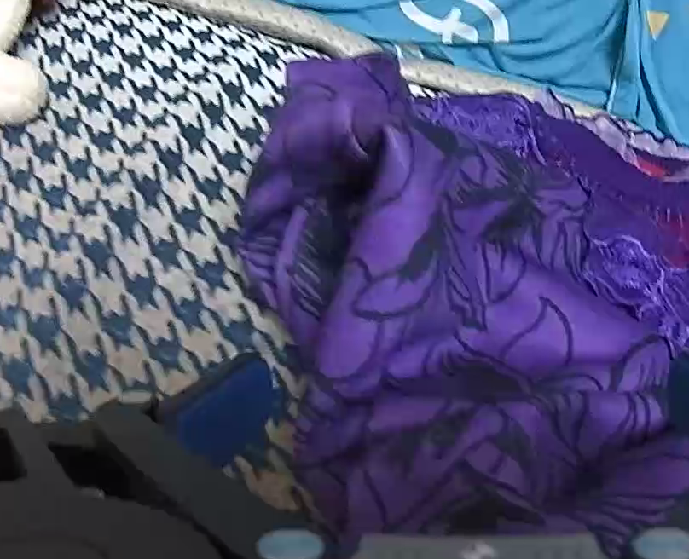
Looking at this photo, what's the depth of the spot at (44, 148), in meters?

0.307 meters

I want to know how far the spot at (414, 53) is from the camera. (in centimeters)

41.4 centimeters

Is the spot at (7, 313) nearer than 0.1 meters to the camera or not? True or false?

false

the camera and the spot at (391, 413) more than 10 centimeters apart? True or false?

true

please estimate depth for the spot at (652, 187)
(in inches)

13.5 inches

